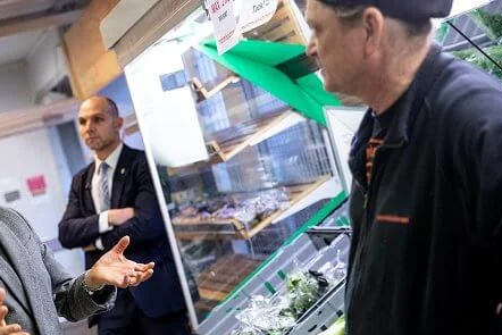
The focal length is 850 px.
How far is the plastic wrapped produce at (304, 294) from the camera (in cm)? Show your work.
Edge pixels: (298, 270), (298, 319)
Real span ≈ 19.2 cm
Span in pixels = 319 − 270 = 49 px
Distance from the camera = focal length × real span ÷ span in pixels = 850 × 19.2 ÷ 49 = 333.1 cm
